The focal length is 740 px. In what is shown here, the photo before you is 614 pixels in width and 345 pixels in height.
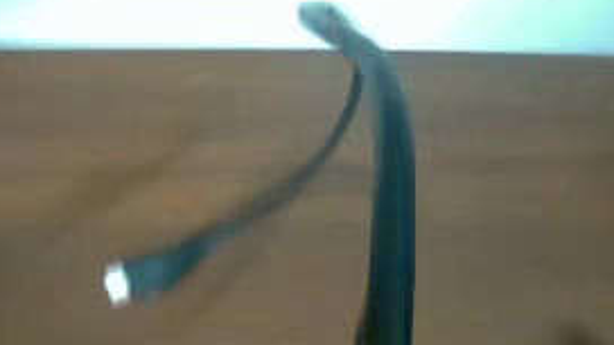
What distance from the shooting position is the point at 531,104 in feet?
1.911

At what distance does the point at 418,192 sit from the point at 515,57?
15.4 cm

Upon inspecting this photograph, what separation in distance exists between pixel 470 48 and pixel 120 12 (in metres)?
0.275

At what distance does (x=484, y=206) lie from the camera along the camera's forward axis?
1.786ft

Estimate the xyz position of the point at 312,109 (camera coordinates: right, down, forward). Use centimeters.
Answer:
(0.7, -4.9, 58.0)

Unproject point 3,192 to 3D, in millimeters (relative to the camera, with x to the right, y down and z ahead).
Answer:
(-213, 15, 549)

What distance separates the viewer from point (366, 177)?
55.4 cm

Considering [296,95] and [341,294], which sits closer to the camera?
[341,294]

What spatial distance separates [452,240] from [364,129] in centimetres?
11.1

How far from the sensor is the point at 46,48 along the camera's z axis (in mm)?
602

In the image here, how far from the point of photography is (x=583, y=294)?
0.514 m

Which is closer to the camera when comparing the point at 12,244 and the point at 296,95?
the point at 12,244

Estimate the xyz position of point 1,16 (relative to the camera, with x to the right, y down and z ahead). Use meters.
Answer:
(-0.223, -0.115, 0.572)

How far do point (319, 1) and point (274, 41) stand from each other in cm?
6.1

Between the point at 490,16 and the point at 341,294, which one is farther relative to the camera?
the point at 490,16

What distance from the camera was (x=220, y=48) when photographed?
60.3 cm

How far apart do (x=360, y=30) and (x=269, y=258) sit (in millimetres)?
193

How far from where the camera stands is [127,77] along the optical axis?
1.940 ft

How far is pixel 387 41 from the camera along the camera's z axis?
23.24 inches

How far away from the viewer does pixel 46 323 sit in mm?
507

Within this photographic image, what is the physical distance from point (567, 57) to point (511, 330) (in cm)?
24.5
